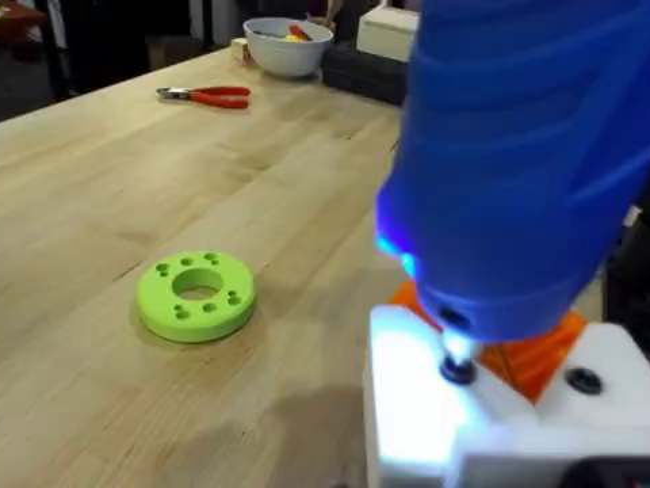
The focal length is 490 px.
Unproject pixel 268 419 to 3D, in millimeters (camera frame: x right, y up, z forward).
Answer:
(-36, -113, 318)

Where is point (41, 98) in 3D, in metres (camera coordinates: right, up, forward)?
(-1.596, 0.820, 2.863)

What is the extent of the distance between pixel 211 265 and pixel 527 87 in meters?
0.343

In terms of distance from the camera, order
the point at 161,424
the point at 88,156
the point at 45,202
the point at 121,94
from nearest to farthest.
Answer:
1. the point at 161,424
2. the point at 45,202
3. the point at 88,156
4. the point at 121,94

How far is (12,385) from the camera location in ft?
1.058

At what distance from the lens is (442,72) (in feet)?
0.309

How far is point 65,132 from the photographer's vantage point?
2.011ft

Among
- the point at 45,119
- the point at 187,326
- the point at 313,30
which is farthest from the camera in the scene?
the point at 313,30

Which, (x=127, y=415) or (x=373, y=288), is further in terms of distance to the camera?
(x=373, y=288)

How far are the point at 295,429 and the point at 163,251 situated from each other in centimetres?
21.3

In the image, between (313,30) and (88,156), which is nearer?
(88,156)

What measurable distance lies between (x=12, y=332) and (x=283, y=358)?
19.1cm

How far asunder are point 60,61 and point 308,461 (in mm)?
2872

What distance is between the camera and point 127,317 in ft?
1.243

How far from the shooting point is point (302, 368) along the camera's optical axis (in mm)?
354

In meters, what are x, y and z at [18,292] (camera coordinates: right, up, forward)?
(-0.235, -0.037, 0.390)

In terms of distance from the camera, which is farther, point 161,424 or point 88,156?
point 88,156

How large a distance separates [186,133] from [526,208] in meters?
0.604

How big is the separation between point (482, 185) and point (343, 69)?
77.6cm

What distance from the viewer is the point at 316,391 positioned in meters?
0.340

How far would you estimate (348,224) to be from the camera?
51.0 cm

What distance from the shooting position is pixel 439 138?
3.96 inches

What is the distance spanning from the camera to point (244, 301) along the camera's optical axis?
375 millimetres
